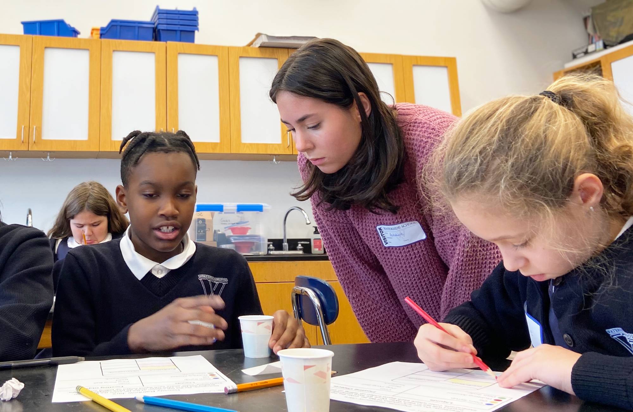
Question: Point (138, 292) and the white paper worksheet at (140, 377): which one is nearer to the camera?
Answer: The white paper worksheet at (140, 377)

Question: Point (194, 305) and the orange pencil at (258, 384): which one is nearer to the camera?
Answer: The orange pencil at (258, 384)

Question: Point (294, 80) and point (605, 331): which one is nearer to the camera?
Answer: Point (605, 331)

